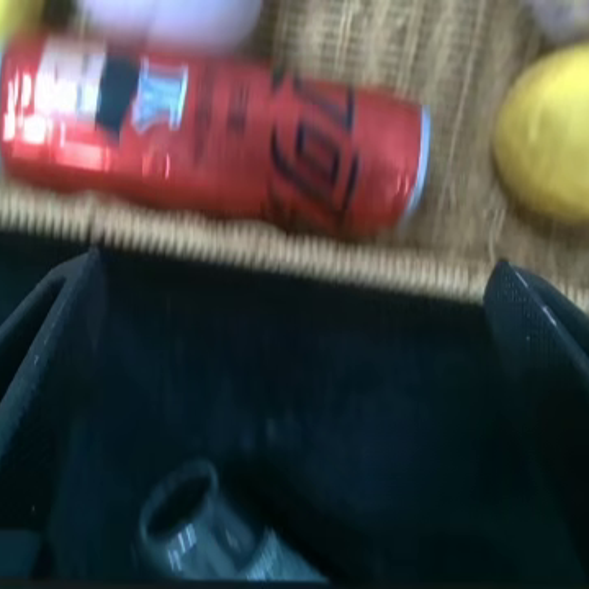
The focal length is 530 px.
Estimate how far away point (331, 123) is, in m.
0.18
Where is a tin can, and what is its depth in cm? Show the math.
Position in the image: (221, 138)
Opposite edges: (192, 210), (217, 58)
Size in pixels = √((217 - 192)² + (210 - 58)²) = 154 px
Real size ≈ 5.2 cm
Distance from the camera = focal length × real size / size in pixels = 530 × 5.2 / 154 = 17.9 cm
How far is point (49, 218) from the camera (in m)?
0.17
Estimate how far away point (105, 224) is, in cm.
17.2
